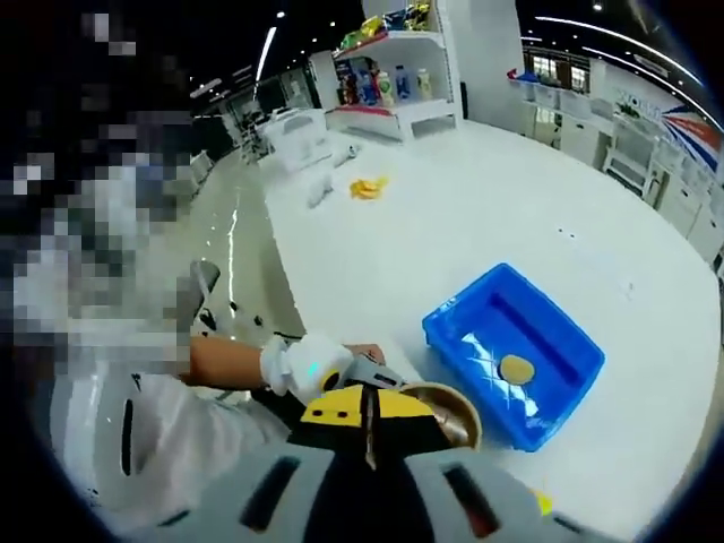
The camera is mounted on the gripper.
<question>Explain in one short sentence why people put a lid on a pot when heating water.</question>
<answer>A lid traps heat, so the water boils sooner.</answer>
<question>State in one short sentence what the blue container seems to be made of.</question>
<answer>It seems to be made of shiny plastic.</answer>
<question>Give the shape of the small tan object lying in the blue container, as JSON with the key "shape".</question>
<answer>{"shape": "round"}</answer>
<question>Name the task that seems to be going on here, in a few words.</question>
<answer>Moving items with a hand-held gripper</answer>
<question>which one is more distant the surface at (290, 423) or the white table at (453, 226)</question>
<answer>The white table at (453, 226).</answer>
